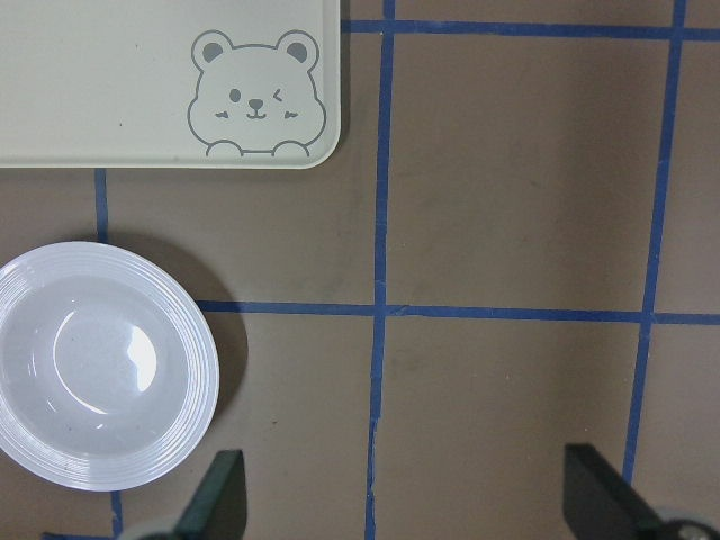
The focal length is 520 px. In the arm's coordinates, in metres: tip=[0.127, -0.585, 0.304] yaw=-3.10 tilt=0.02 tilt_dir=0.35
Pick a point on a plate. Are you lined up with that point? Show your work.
Plate: at (110, 379)
Spot straight below the gripper: (385, 300)
Error right in the image ≈ -0.252 m
Error up in the image ≈ -0.071 m
Image right, in the arm's axes = (cos(yaw), sin(yaw)) = (cos(-3.10), sin(-3.10)) = (-0.999, -0.042)
Image up, in the arm's axes = (-sin(yaw), cos(yaw)) = (0.042, -0.999)
Move = error right × image right + error up × image up = -0.252 × (-0.999, -0.042) + (-0.071) × (0.042, -0.999) = (0.249, 0.082) m
Goal = tip + move = (0.127, -0.585) + (0.249, 0.082) = (0.376, -0.503) m
Distance to move = √(0.249² + 0.082²) = 0.262 m
Lined up (within 0.02 m)? 0.262 ≥ 0.02, so no
